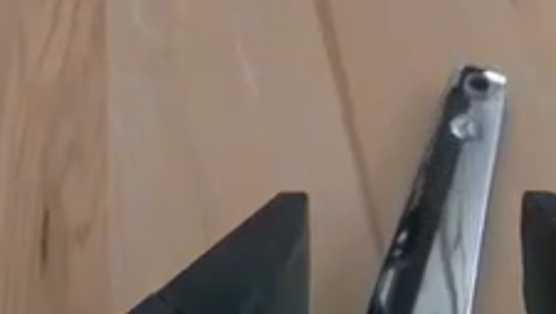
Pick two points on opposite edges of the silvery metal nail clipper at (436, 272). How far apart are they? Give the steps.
Real span ≈ 1.4 cm
Edge pixels: (386, 259), (475, 282)
Apparent span = √((475 - 386)² + (282 - 259)²) = 92 px
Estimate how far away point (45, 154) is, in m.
0.143
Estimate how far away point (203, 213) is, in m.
0.138
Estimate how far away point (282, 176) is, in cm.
14.5
